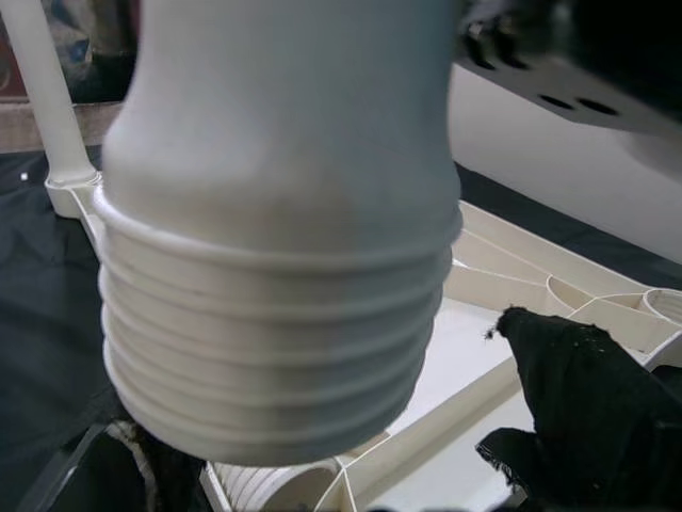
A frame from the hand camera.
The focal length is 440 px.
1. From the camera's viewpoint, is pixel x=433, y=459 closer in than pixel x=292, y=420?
no
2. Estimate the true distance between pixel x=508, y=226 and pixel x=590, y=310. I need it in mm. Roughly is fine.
121 millimeters
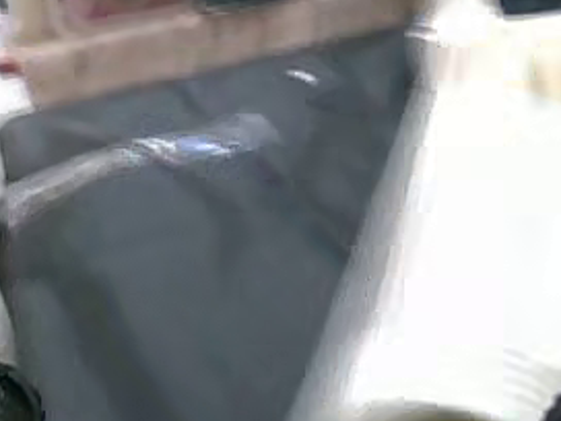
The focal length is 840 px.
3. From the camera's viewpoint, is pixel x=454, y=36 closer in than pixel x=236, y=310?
no
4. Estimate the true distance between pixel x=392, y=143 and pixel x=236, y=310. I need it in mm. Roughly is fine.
183 millimeters
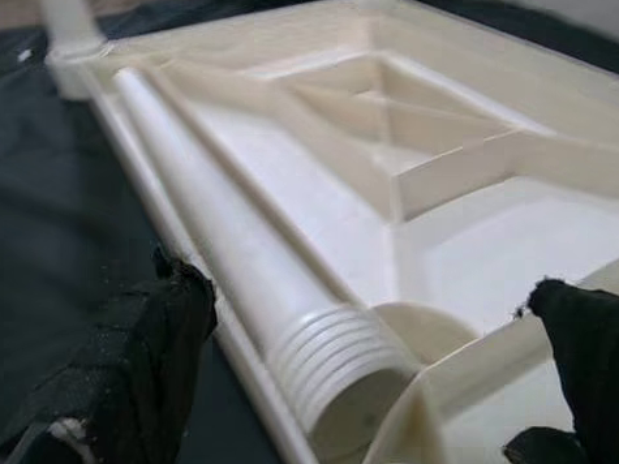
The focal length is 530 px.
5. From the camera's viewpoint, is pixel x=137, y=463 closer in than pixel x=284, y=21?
yes
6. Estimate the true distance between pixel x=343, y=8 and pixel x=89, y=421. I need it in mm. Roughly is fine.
494 millimeters
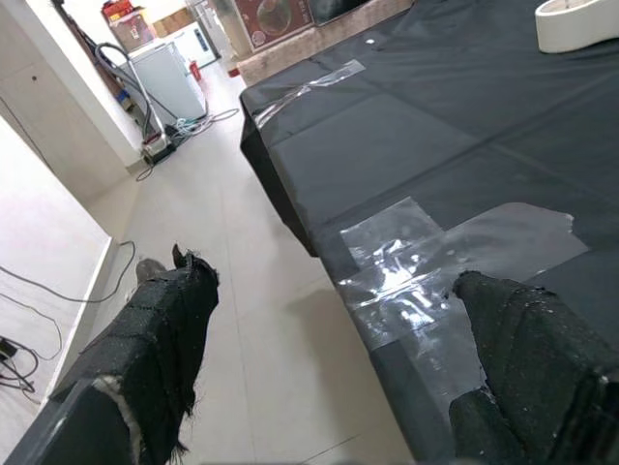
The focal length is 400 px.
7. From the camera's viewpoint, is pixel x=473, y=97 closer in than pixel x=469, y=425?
no
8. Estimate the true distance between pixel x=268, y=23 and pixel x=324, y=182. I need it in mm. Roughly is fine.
854 millimeters
